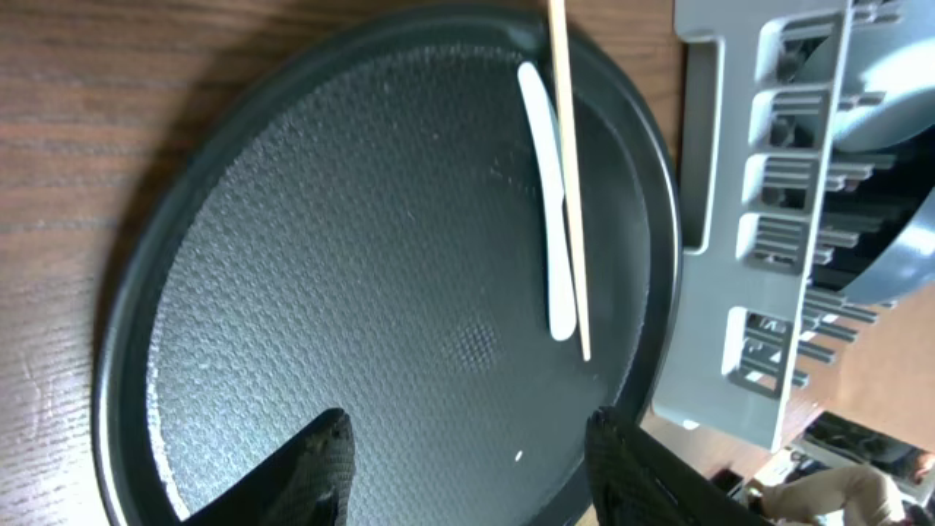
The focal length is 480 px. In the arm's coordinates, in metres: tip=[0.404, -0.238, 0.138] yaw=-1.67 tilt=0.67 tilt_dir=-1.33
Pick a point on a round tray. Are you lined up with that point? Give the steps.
Round tray: at (332, 287)
Spot straight below the gripper: (273, 274)
Gap right in the picture ≈ 0.026 m
Gap up in the picture ≈ -0.010 m
Picture right, in the arm's axes = (cos(yaw), sin(yaw)) = (cos(-1.67), sin(-1.67)) = (-0.099, -0.995)
Picture up, in the arm's axes = (-sin(yaw), cos(yaw)) = (0.995, -0.099)
Move = gap right × picture right + gap up × picture up = 0.026 × (-0.099, -0.995) + (-0.010) × (0.995, -0.099) = (-0.013, -0.025) m
New position = tip + move = (0.404, -0.238) + (-0.013, -0.025) = (0.391, -0.263) m
Length of the move = √((-0.013)² + (-0.025)²) = 0.028 m
Lined up (within 0.02 m)? 0.028 ≥ 0.02, so no
